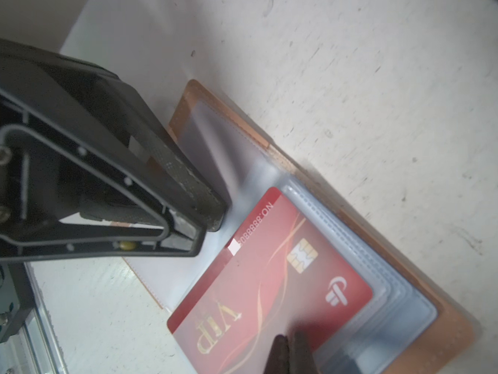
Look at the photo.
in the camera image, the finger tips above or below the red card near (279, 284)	below
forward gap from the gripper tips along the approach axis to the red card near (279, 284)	0.6 inches
